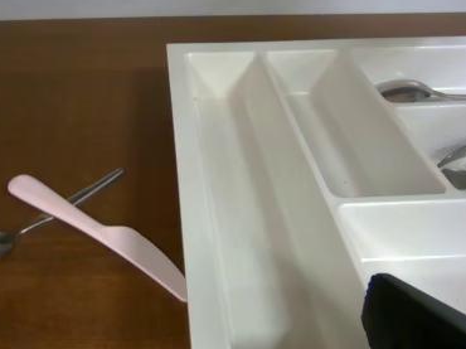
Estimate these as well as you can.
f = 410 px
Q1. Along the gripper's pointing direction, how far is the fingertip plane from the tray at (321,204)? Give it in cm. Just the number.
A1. 14.9

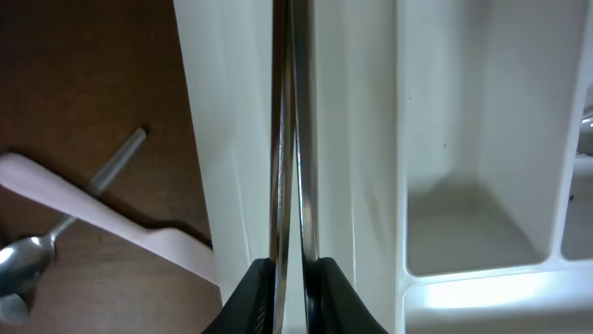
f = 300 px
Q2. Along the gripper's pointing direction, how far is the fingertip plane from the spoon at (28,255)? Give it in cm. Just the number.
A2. 7.9

